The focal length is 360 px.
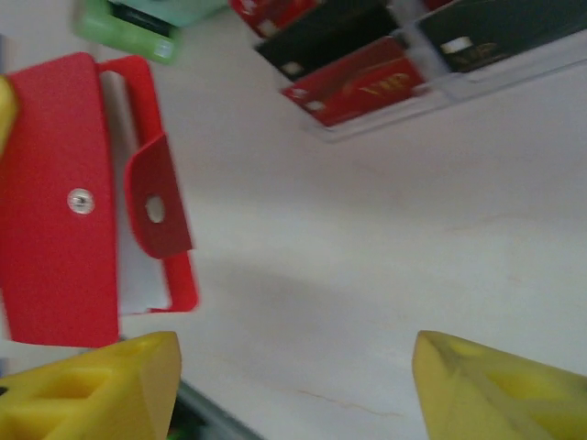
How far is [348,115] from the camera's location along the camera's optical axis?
0.262m

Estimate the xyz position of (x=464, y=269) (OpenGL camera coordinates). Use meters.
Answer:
(0.104, -0.030, -0.216)

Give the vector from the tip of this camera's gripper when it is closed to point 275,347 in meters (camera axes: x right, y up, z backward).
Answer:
(-0.016, -0.084, -0.236)

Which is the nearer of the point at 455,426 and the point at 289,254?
the point at 455,426

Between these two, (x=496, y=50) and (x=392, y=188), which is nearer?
(x=496, y=50)

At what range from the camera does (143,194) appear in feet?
0.395

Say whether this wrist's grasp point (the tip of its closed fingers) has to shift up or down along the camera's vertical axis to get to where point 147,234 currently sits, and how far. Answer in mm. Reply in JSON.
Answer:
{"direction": "up", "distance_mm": 29}

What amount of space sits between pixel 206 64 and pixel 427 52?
0.911 ft

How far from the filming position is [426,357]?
3.37 inches

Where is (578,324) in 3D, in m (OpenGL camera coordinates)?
(0.144, -0.053, -0.179)

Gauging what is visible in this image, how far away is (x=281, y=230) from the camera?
1.059 ft

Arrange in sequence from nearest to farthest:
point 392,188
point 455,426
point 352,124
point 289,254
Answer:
point 455,426
point 392,188
point 352,124
point 289,254

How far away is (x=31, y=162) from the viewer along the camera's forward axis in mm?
136

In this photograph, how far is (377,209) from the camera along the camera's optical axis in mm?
257

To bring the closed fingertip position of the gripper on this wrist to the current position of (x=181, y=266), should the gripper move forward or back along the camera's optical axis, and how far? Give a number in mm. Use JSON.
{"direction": "forward", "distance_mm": 62}

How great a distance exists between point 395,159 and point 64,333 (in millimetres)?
211

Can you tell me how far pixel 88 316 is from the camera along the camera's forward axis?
0.130 metres

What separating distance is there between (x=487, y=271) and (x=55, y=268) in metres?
0.216

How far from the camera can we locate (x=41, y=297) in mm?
137

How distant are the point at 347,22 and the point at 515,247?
0.159m

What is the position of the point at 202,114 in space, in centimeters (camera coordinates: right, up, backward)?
(-10.2, 12.0, -40.8)

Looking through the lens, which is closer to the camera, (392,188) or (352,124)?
(392,188)

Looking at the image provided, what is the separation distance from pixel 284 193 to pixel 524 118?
185 mm

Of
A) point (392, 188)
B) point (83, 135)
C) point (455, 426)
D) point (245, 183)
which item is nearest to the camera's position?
point (455, 426)

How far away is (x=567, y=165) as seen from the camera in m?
0.182

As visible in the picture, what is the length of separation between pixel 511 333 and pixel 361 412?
12.7cm

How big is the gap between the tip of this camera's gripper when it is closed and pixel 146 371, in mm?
37
